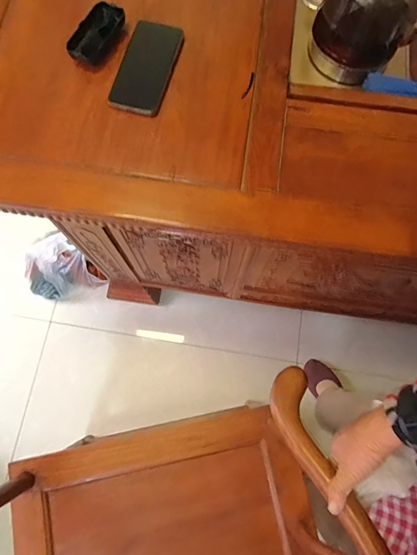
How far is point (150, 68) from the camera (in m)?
0.560
